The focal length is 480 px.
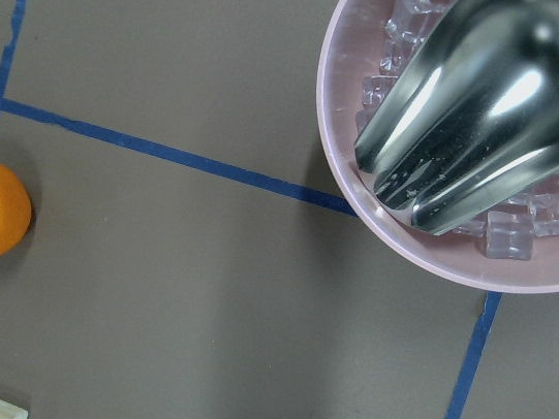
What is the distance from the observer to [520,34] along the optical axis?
0.24 m

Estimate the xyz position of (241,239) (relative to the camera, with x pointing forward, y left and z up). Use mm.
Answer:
(354, 28, -23)

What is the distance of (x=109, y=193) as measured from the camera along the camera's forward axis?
1.221 ft

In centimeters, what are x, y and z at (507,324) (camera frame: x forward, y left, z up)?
(32.2, -15.6, -7.9)

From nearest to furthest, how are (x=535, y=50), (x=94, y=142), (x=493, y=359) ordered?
1. (x=535, y=50)
2. (x=493, y=359)
3. (x=94, y=142)

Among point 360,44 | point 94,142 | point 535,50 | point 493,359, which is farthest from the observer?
point 94,142

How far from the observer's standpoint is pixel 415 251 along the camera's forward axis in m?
0.25

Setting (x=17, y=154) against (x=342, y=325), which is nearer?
(x=342, y=325)

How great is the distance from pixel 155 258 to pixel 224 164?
90 mm

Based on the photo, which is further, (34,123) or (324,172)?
(34,123)

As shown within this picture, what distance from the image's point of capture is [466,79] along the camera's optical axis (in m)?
0.25

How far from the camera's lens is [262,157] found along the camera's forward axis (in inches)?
13.82

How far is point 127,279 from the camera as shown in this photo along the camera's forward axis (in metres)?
0.37

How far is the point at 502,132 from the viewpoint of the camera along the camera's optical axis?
0.25 metres

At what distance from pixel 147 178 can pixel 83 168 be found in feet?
0.17

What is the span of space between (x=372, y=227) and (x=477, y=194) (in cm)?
6.3

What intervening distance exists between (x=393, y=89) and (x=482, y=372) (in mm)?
205

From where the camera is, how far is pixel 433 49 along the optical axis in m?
0.25

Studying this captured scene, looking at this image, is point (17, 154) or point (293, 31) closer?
point (293, 31)

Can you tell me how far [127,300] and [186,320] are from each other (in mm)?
49

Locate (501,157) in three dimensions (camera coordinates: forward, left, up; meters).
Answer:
(0.249, -0.117, 0.027)

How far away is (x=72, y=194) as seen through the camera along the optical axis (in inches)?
14.86

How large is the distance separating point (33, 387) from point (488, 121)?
15.18 inches
